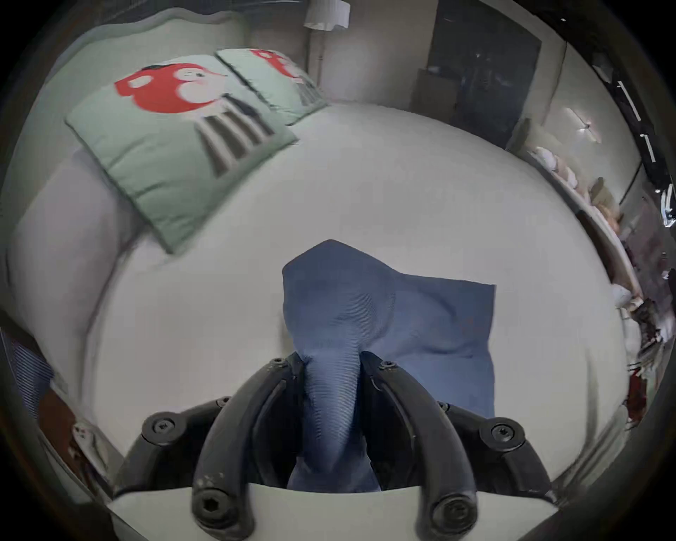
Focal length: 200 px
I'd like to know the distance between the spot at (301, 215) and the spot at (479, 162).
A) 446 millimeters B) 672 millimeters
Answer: B
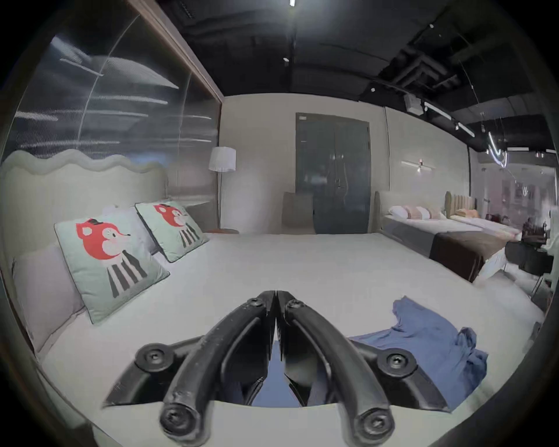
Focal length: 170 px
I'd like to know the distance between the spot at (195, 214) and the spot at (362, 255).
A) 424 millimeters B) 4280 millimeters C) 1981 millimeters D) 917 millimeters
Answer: C
